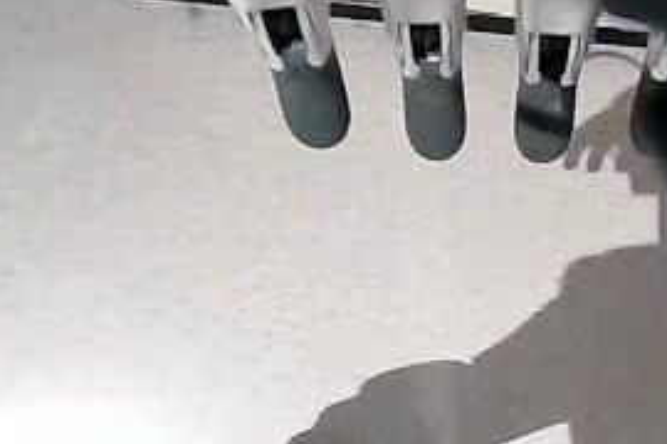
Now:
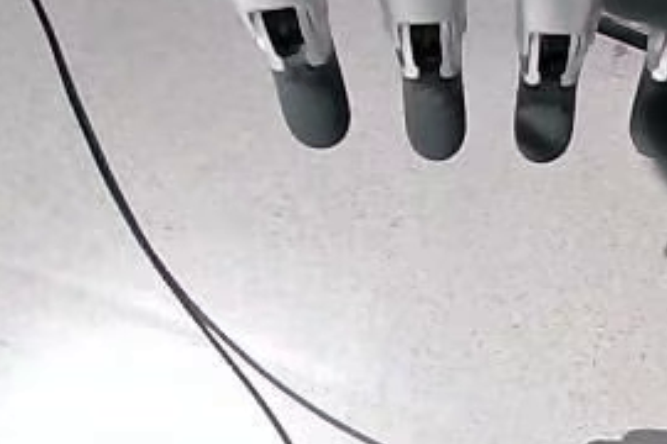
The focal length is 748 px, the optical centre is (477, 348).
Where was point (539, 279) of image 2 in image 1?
[194, 276]
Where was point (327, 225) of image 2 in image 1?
out of view
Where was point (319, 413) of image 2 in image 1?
out of view
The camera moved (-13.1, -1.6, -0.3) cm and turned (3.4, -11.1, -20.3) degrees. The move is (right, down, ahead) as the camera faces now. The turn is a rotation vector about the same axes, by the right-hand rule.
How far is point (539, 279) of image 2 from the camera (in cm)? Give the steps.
Same point in image 1: (194, 276)
Lens distortion: small
Without the rotation = (194, 276) rotated by (-3.4, 11.1, 20.3) degrees = (381, 258)
Shift in x = 381 - 539 = -158 px
Pixels from centre = 381 - 477 = -96 px
Depth = (focal length × move right - pixels from centre × move ahead) / shift = (748 × (-13.1) - (-96) × (-0.3)) / (-158) = (-9798.8 - 28.8) / (-158) = -9827.6 / (-158) = 62.2 cm
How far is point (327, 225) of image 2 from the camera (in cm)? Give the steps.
Same point in image 1: out of view, so can't triangulate
Estimated depth ≈ 62.5 cm
